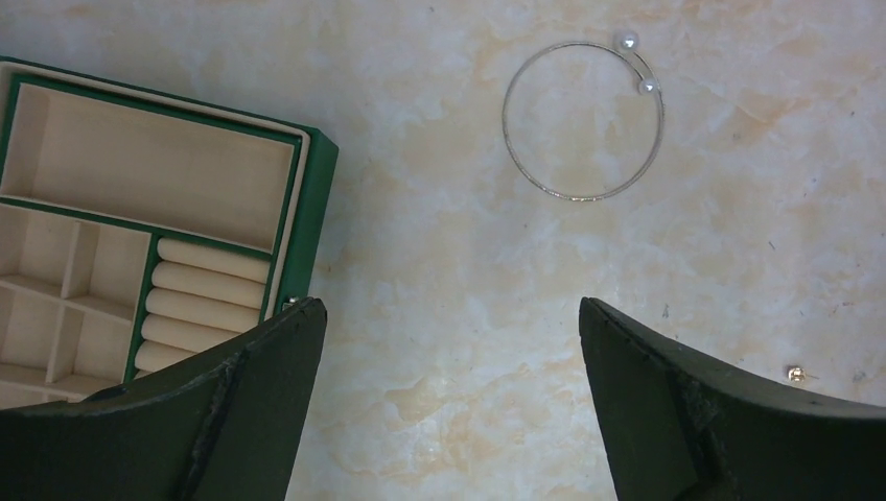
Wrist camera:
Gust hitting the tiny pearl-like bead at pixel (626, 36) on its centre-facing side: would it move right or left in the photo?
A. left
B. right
B.

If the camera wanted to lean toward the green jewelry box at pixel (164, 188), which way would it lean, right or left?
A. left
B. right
A.

